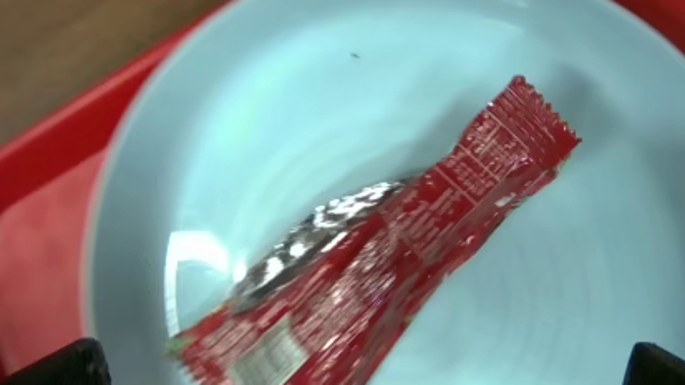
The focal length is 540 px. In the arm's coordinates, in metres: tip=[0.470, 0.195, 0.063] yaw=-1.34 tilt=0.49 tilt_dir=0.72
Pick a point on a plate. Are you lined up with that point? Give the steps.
Plate: at (320, 90)
Spot straight below the gripper: (406, 304)
Gap right in the picture ≈ -0.025 m
Gap up in the picture ≈ 0.056 m
Picture right, in the arm's axes = (cos(yaw), sin(yaw)) = (cos(-1.34), sin(-1.34)) = (0.229, -0.973)
Picture up, in the arm's axes = (-sin(yaw), cos(yaw)) = (0.973, 0.229)
Move = gap right × picture right + gap up × picture up = -0.025 × (0.229, -0.973) + 0.056 × (0.973, 0.229) = (0.049, 0.037) m
New position = tip + move = (0.470, 0.195) + (0.049, 0.037) = (0.519, 0.232) m
Length of the move = √(0.049² + 0.037²) = 0.061 m
Lined up (within 0.02 m)? 0.061 ≥ 0.02, so no
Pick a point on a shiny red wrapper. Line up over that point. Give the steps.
Shiny red wrapper: at (282, 359)
Spot straight below the gripper: (406, 304)
Gap right in the picture ≈ -0.036 m
Gap up in the picture ≈ -0.019 m
Picture right, in the arm's axes = (cos(yaw), sin(yaw)) = (cos(-1.34), sin(-1.34)) = (0.229, -0.973)
Picture up, in the arm's axes = (-sin(yaw), cos(yaw)) = (0.973, 0.229)
Move = gap right × picture right + gap up × picture up = -0.036 × (0.229, -0.973) + (-0.019) × (0.973, 0.229) = (-0.027, 0.031) m
New position = tip + move = (0.470, 0.195) + (-0.027, 0.031) = (0.443, 0.226) m
Length of the move = √((-0.027)² + 0.031²) = 0.041 m
Lined up to begin with (within 0.02 m)? 0.041 ≥ 0.02, so no
